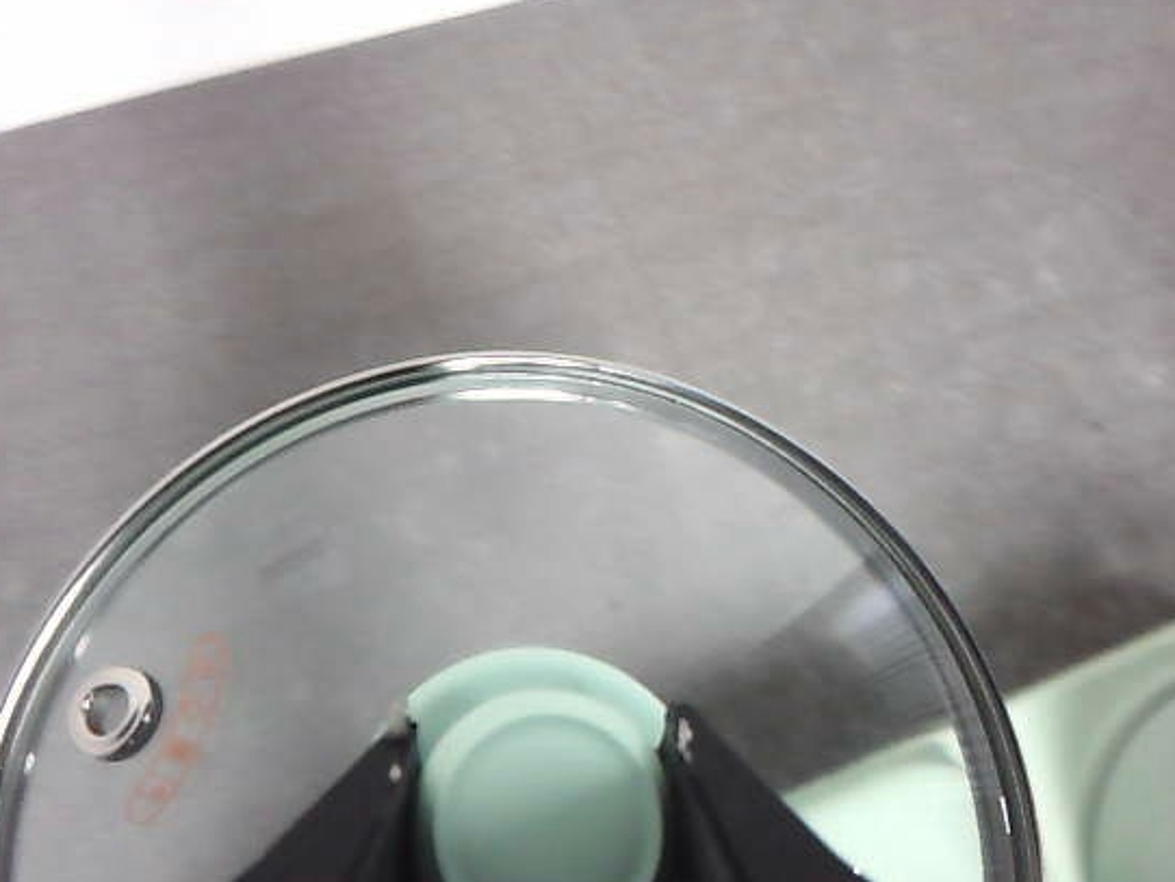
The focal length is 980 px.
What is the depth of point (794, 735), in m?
0.352
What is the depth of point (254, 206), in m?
0.423
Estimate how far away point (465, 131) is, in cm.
44.5
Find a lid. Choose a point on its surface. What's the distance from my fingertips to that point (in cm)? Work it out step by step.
Where the fingertips would meet: pixel (551, 746), depth ≈ 12.3 cm
Lid: pixel (176, 720), depth ≈ 15.2 cm
Ahead = object depth - fingertip depth = 15.2 - 12.3 = 2.9 cm
Right of the fingertips ≈ -5.8 cm
Down from the fingertips ≈ 0.3 cm
Straight-line distance = √(ahead² + right² + down²) = √(2.9² + (-5.8)² + 0.3²) = 6.5 cm
